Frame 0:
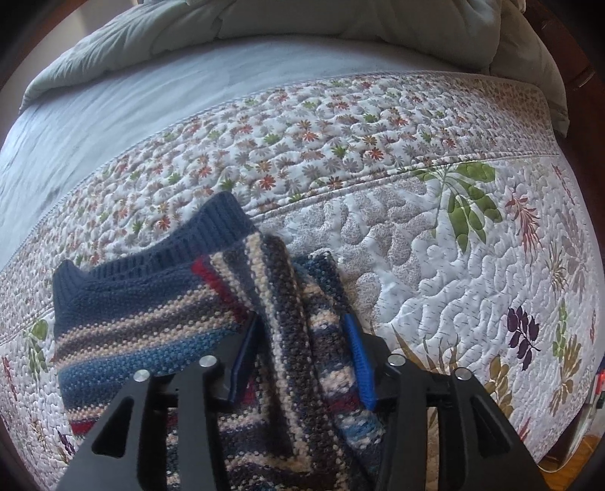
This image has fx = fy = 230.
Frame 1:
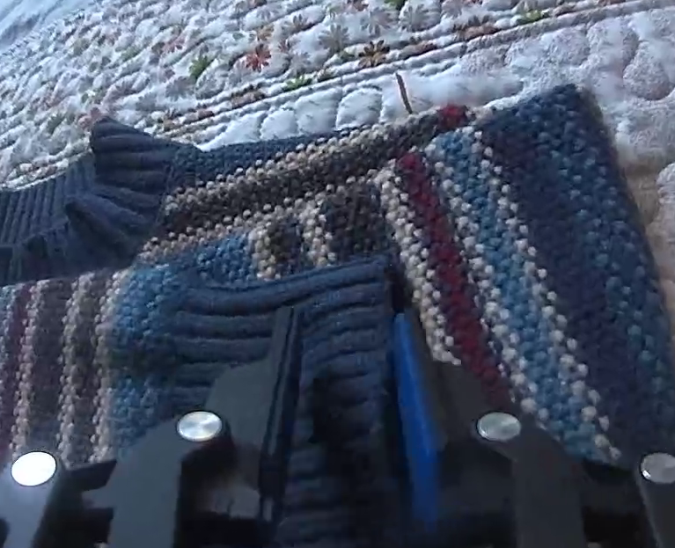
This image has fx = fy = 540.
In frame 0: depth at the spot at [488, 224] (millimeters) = 179
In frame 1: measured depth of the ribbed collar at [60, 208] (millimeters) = 224
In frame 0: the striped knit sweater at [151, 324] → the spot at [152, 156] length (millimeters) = 192
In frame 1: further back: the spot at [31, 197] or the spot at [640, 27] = spot at [31, 197]
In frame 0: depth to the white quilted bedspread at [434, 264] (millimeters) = 171
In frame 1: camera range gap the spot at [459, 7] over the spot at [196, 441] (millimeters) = 116
